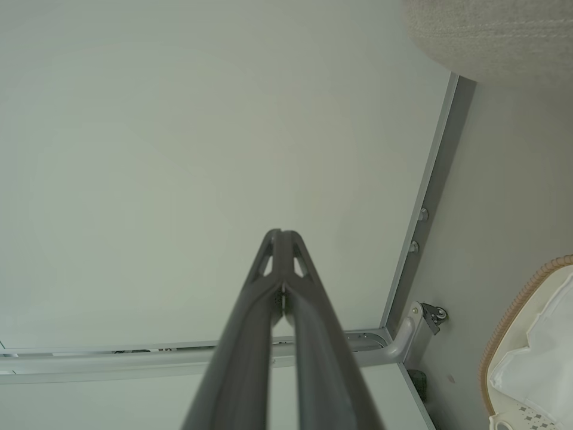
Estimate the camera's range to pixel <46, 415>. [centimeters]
66.8 centimetres.

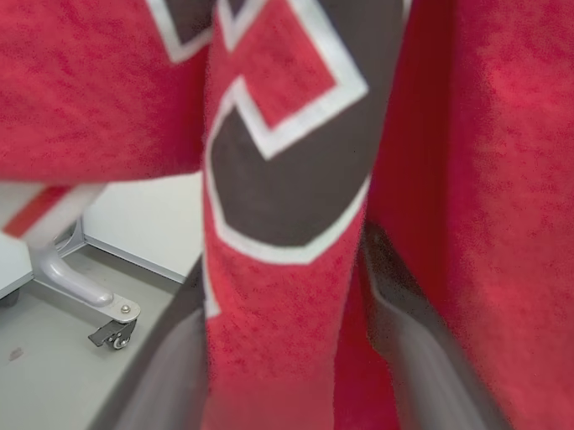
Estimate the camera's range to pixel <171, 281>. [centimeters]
90.0 centimetres.

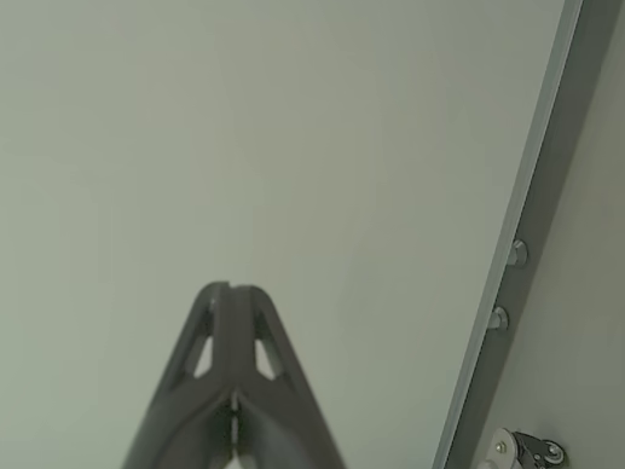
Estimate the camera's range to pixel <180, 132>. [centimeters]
63.6 centimetres.

